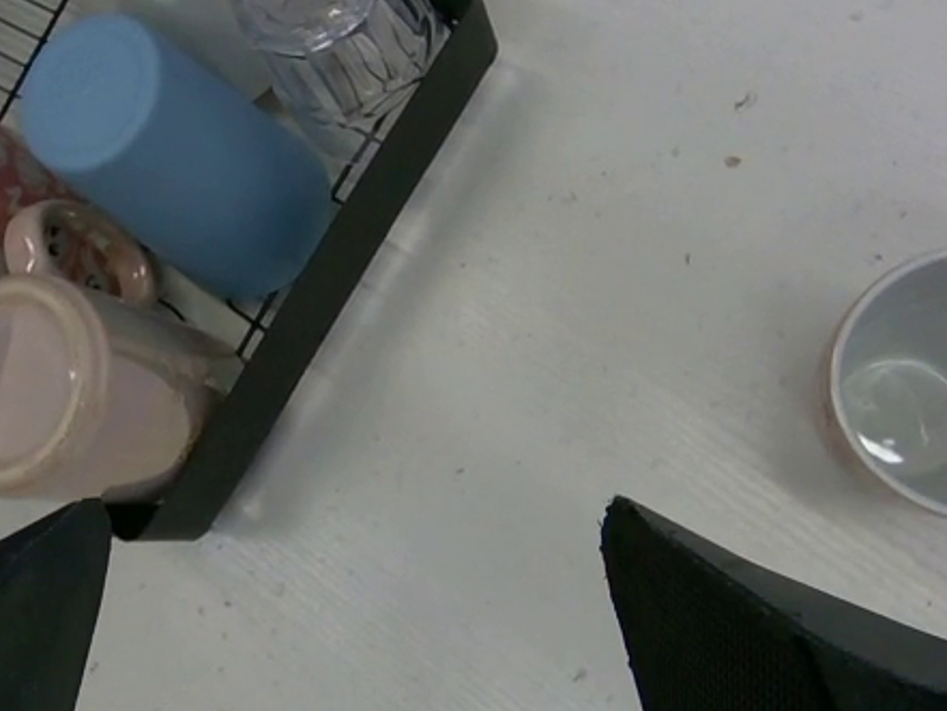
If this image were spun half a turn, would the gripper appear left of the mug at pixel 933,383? no
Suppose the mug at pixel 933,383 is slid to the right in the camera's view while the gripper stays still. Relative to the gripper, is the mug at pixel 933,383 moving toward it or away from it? away from it
